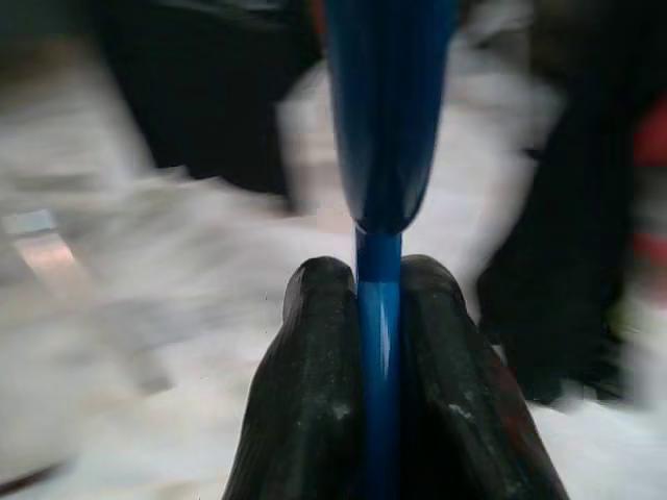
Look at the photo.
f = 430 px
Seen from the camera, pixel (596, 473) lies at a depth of 0.796 m.
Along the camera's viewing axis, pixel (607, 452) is 0.813 m out.
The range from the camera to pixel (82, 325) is 0.879 m.
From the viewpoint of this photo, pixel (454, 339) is 0.066 m away.
